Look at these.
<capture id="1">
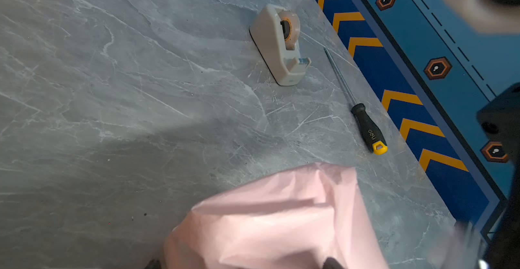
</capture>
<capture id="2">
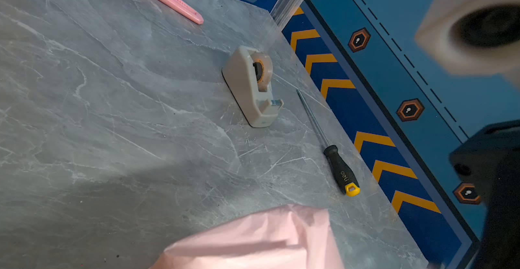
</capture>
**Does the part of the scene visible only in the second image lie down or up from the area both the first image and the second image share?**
Up.

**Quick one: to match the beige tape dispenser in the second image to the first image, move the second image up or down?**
Up.

